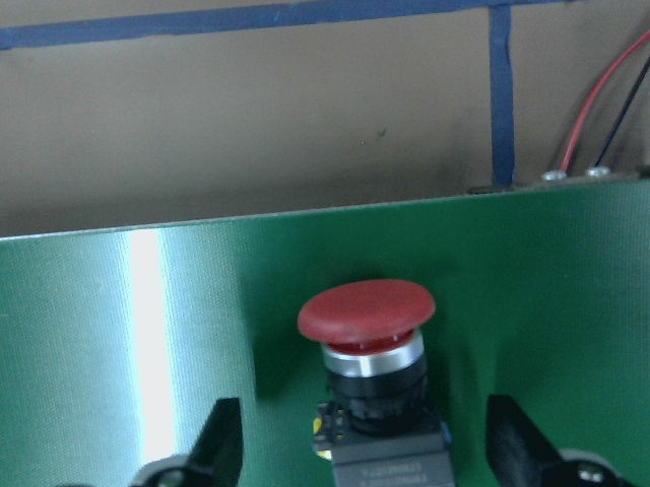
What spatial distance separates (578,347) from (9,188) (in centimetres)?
25.6

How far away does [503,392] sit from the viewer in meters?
0.16

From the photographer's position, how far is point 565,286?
155 mm

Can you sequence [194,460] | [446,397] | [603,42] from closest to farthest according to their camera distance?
[194,460], [446,397], [603,42]

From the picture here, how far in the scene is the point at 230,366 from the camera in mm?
162

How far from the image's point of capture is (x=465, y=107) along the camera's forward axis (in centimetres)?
21.8

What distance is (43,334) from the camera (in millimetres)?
163

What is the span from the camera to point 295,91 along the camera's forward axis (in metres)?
0.22

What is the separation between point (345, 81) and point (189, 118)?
0.247 feet

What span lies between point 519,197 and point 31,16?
0.759ft

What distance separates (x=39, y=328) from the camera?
0.16 m

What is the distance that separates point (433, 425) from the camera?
0.443ft

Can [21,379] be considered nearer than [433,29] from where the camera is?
Yes

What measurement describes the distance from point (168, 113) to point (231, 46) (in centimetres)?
4.3

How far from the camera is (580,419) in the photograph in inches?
6.27

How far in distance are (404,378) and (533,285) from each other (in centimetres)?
5.6

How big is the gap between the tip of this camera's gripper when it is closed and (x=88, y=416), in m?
0.10

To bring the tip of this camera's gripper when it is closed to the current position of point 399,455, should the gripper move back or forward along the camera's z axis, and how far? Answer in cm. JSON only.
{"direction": "back", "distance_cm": 2.6}

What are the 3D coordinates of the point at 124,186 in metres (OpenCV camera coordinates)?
(-0.097, -0.028, 0.226)

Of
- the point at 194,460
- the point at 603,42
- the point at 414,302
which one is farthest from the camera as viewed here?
the point at 603,42

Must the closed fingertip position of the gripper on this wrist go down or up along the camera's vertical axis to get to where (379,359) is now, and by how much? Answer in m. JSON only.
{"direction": "up", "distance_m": 0.025}

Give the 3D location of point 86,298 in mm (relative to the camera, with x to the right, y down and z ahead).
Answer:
(-82, 19, 161)

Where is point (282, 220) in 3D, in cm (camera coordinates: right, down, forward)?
(-1.5, -0.8, 15.5)

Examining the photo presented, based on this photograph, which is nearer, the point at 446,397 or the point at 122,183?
the point at 446,397

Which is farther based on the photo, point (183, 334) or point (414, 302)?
point (183, 334)

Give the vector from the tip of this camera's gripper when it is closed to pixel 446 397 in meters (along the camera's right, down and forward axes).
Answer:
(0.029, -0.005, 0.000)

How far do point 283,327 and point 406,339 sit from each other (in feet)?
0.14
